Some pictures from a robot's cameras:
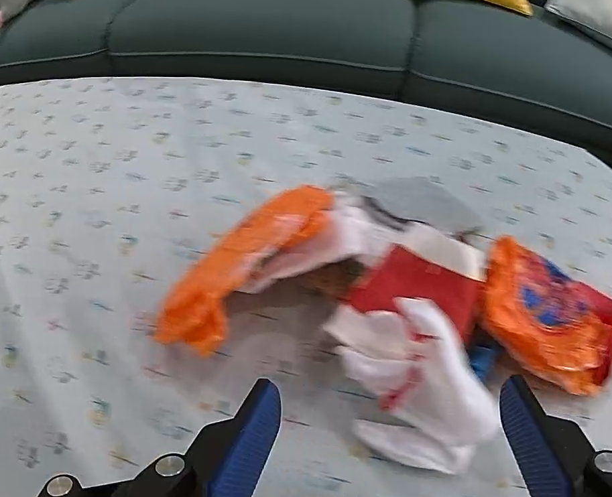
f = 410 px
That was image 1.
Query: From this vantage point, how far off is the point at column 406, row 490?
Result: about 20.7 centimeters
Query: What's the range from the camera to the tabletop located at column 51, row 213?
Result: about 33.6 centimeters
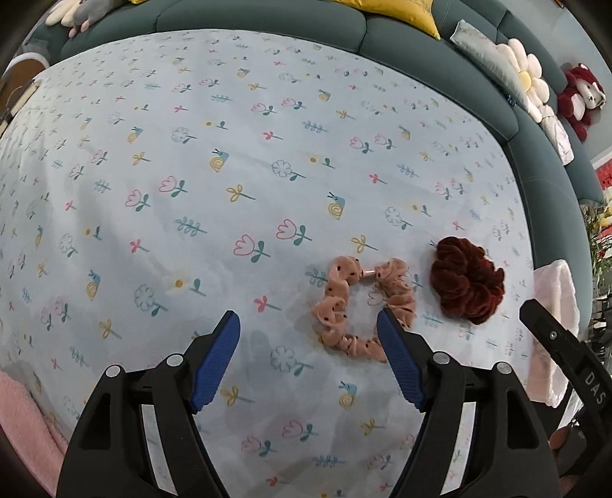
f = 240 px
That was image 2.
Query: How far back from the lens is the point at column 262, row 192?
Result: about 16.3 centimeters
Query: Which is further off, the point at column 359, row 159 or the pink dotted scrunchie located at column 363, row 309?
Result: the point at column 359, row 159
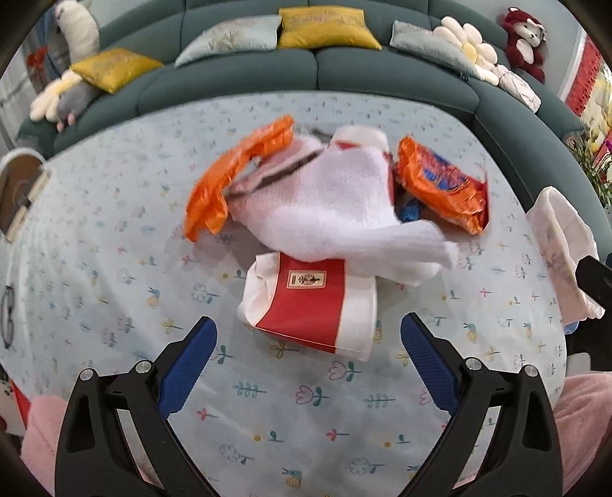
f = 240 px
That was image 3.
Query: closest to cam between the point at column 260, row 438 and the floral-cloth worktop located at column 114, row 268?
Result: the point at column 260, row 438
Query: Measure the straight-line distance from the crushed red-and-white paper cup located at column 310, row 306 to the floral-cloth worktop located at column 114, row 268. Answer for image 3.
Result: about 21.2 centimeters
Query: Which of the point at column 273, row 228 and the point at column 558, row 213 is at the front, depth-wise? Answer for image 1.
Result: the point at column 273, row 228
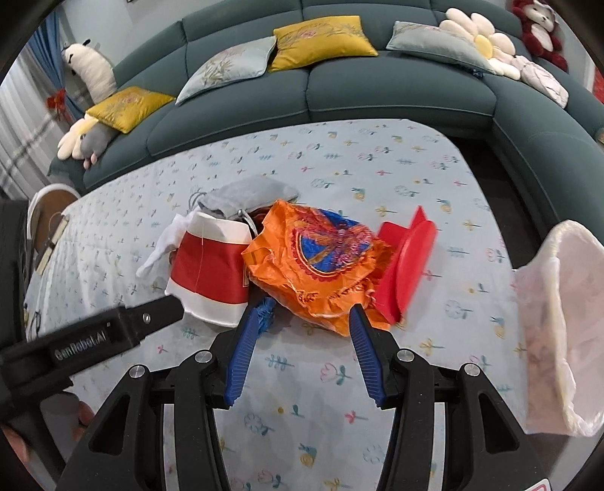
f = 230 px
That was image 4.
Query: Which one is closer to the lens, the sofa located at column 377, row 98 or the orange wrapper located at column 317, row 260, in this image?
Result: the orange wrapper
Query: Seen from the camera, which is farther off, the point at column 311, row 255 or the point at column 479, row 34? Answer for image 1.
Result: the point at column 479, row 34
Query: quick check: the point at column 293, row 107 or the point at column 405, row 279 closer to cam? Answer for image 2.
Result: the point at column 405, row 279
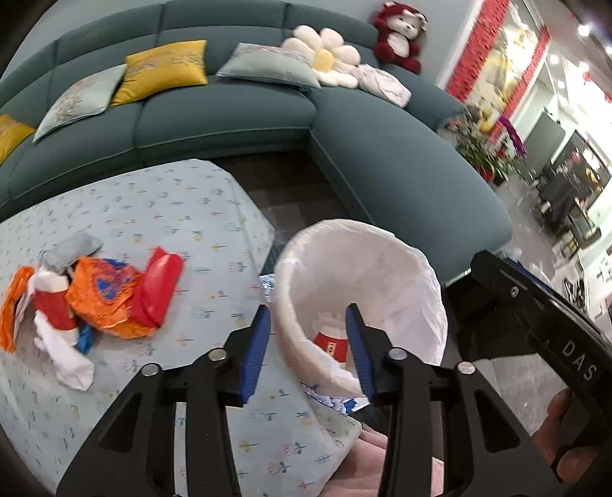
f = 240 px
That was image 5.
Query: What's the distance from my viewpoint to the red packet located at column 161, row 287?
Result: about 23.2 centimeters
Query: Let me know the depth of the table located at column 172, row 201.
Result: about 33.4 centimeters
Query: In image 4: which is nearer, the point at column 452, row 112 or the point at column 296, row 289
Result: the point at column 296, row 289
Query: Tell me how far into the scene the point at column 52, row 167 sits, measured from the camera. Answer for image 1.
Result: about 37.5 centimeters
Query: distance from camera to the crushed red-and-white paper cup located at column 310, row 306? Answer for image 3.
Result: about 14.4 centimeters
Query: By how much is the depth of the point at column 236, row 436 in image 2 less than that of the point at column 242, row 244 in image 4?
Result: 6.8 centimeters
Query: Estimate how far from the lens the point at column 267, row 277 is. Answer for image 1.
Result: about 26.1 centimeters
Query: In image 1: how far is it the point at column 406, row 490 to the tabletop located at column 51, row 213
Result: about 36.8 centimeters
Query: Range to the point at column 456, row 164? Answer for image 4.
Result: about 24.4 centimeters
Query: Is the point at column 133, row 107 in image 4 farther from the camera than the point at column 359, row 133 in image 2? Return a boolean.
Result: true
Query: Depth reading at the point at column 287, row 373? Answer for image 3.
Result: about 15.3 centimeters
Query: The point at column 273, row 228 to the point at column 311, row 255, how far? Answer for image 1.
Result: about 3.6 centimeters
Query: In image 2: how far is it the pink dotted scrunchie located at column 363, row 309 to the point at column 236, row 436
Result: about 12.3 centimeters
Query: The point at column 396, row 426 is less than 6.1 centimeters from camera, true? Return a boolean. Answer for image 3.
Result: false
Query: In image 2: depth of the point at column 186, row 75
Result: about 18.5 centimeters
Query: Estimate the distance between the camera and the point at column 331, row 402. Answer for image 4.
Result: about 14.9 centimeters
